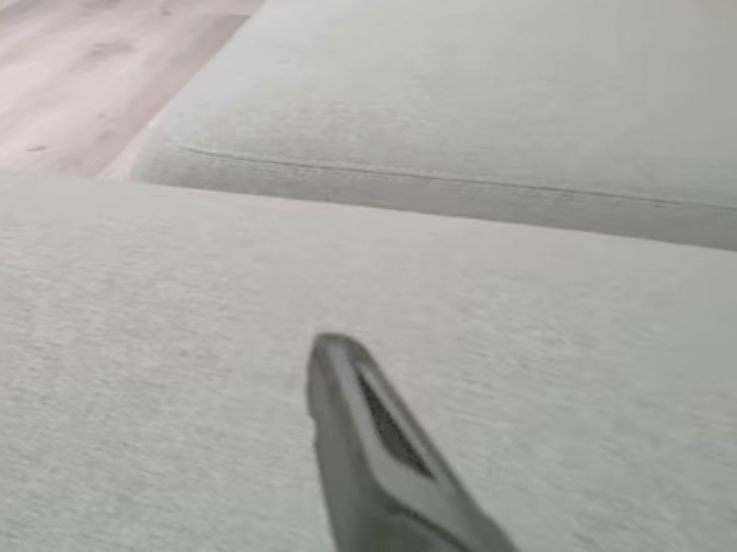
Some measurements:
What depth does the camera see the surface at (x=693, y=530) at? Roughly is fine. Looks like 26 centimetres.
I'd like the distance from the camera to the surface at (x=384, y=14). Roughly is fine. It's about 82 centimetres away.
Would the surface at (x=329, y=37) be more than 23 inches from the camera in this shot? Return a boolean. True
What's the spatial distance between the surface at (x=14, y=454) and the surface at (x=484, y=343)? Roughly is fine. About 17 centimetres apart.
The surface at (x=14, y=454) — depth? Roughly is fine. About 24 centimetres.
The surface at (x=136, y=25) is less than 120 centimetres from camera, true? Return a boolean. False
